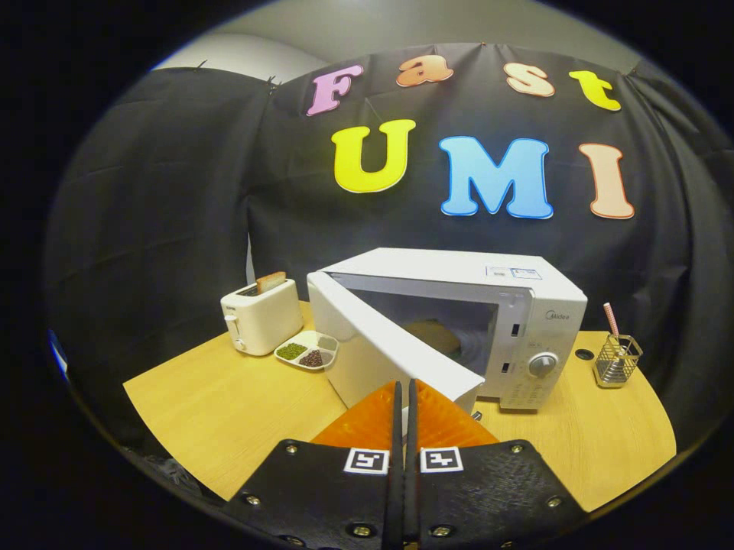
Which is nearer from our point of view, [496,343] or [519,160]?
[496,343]

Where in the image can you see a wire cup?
(617, 359)

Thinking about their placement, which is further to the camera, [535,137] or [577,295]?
[535,137]

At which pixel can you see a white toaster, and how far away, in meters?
(260, 315), 0.567 meters

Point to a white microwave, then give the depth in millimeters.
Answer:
[524,321], 270 millimeters

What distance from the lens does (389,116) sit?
0.743 meters

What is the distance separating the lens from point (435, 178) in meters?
0.727

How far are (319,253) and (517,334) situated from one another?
799 millimetres

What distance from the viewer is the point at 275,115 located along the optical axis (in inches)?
36.35

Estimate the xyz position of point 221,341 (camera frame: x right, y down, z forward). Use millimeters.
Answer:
(-441, 215, 629)

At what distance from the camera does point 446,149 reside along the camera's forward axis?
0.688 meters

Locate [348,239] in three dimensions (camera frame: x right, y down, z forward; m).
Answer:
(-0.070, -0.147, 0.898)

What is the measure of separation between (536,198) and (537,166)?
125 mm

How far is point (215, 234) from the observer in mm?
920

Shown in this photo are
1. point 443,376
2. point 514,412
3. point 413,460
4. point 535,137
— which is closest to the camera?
point 413,460

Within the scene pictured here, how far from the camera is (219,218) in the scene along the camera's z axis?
3.038 ft

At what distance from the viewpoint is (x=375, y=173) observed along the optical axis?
2.654ft

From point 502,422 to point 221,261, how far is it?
1139mm

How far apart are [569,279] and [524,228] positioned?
236 millimetres

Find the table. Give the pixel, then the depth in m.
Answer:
(218, 405), 0.366 m

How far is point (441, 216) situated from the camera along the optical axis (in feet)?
2.448
